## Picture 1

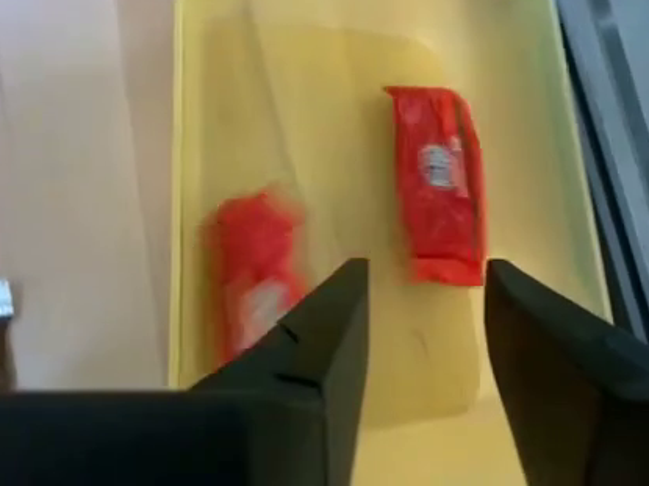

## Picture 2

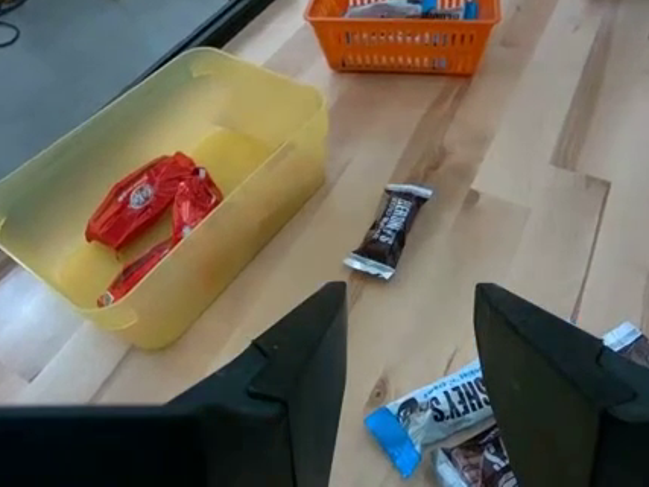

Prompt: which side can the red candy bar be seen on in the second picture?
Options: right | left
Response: left

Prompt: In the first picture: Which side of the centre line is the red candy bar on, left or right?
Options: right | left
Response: right

